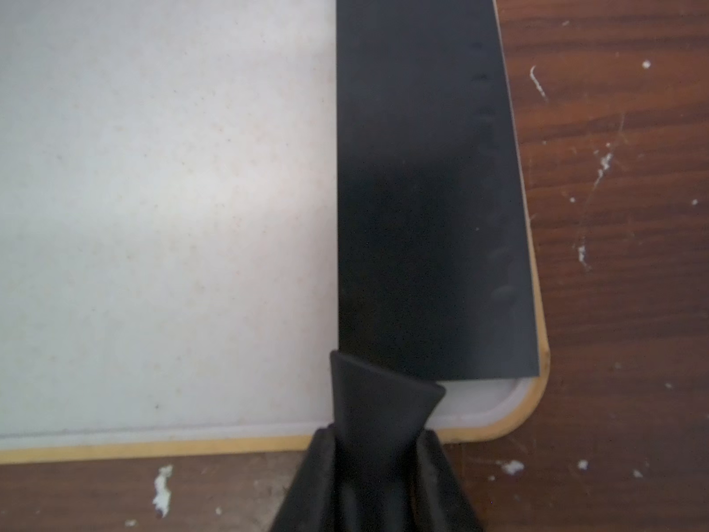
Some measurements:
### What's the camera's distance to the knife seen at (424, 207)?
10.7 cm

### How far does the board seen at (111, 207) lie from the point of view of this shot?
12.2 cm

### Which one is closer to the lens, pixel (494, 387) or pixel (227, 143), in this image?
pixel (494, 387)

